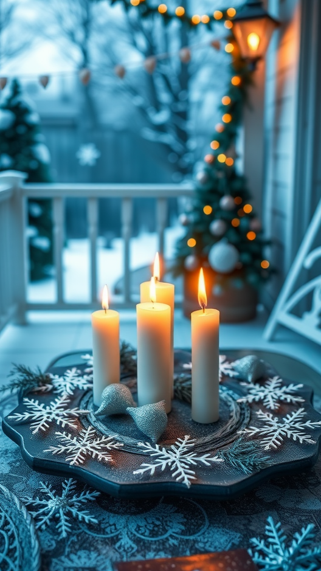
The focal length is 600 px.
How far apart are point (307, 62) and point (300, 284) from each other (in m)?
1.14

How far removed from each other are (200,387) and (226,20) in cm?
279

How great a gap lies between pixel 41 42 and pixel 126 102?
36.6 inches

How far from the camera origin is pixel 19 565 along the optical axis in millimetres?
1039

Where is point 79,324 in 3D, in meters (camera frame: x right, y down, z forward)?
(-0.47, 0.23, 3.52)

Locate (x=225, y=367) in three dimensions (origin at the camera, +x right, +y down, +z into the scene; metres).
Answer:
(0.18, 0.23, 1.69)

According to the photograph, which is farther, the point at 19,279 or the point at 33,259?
the point at 33,259

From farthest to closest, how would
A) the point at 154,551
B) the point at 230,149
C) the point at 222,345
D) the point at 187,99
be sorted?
the point at 187,99 → the point at 230,149 → the point at 222,345 → the point at 154,551

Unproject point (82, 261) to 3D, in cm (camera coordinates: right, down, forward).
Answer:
(-78, -24, 607)

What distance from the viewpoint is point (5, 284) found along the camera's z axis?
3.30 meters

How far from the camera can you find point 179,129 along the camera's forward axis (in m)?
5.50

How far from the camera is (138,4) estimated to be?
11.2ft

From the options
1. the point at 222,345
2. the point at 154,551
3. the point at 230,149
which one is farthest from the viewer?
the point at 230,149

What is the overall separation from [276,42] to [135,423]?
2995 millimetres

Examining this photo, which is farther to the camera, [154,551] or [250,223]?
[250,223]

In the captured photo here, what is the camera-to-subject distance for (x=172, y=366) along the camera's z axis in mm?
1475

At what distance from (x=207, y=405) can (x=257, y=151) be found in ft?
8.49

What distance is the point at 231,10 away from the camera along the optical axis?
11.5 feet

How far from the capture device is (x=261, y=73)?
11.5 ft

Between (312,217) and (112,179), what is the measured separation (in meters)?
3.16

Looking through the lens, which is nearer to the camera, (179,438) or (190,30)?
(179,438)

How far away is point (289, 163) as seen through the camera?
10.9 ft

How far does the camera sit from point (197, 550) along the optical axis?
1.09 meters
